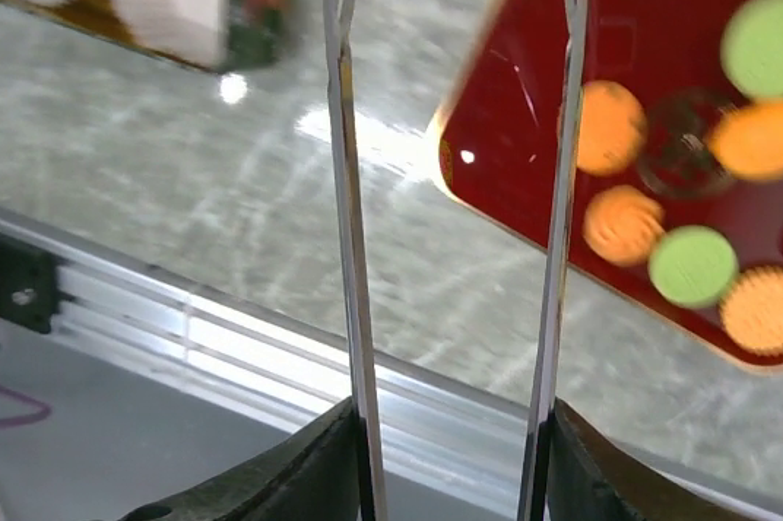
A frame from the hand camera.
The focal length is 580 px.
**open gripper how much for one of the cookies?**
About 4.6 centimetres

**Estimate the camera's range to the red tray.**
About 30.2 centimetres

